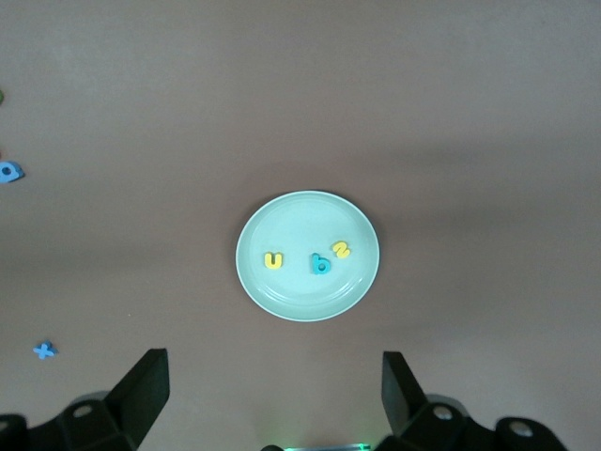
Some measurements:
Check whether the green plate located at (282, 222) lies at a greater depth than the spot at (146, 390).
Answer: yes
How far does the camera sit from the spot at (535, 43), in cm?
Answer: 44.1 centimetres
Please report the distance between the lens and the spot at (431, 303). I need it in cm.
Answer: 55.9 centimetres
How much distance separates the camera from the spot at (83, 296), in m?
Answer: 0.534 metres
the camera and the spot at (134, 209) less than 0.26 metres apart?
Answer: no
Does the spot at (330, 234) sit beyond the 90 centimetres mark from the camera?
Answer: no
